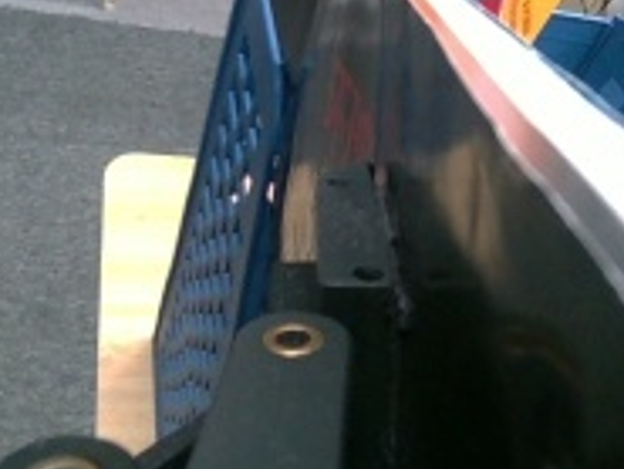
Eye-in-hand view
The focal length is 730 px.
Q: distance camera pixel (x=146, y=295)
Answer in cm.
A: approx. 48.2 cm
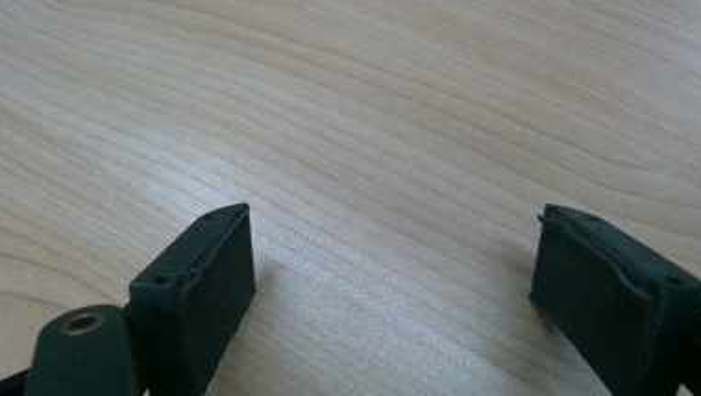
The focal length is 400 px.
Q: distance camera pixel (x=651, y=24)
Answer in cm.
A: approx. 15.2 cm
